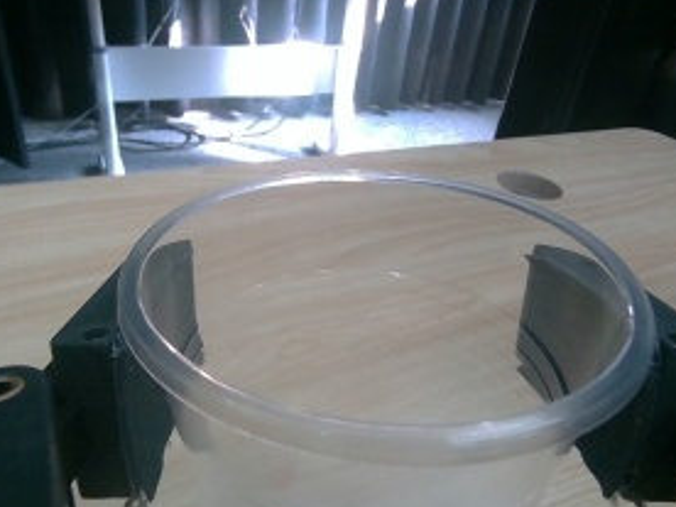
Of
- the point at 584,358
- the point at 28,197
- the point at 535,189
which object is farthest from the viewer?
the point at 535,189

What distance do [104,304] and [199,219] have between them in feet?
0.086

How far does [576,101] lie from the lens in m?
1.386

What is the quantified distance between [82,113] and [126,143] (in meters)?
0.250

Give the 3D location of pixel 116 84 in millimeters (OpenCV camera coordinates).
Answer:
(-613, -466, 1445)

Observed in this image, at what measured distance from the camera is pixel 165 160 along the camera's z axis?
1751 millimetres

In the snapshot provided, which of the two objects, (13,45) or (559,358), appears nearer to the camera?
(559,358)

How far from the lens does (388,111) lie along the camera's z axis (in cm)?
244.4

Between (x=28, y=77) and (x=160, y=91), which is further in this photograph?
(x=28, y=77)

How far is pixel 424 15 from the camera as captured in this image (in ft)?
7.247

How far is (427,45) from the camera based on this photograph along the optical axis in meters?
2.282

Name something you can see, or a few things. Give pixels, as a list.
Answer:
- clear cup (380, 339)

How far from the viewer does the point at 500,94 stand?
2571 mm

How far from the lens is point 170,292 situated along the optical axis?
0.093 m

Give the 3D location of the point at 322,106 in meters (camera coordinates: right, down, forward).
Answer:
(-0.071, -0.617, 2.254)

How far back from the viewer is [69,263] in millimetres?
265

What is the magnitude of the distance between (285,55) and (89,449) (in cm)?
166.1

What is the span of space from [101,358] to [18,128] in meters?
1.515
